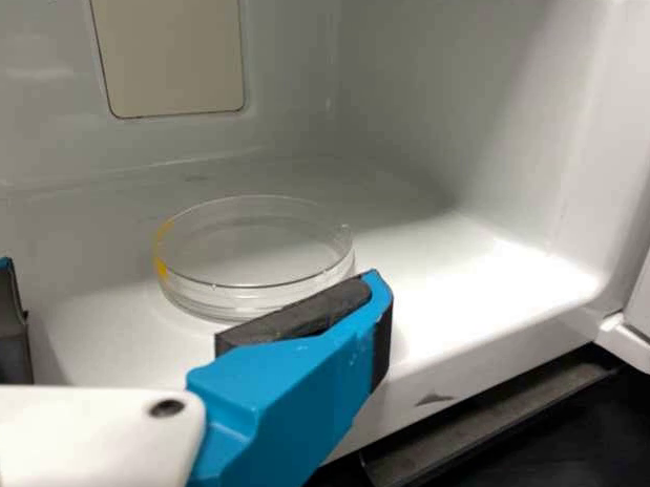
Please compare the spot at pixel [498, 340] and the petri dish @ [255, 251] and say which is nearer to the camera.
The spot at pixel [498, 340]
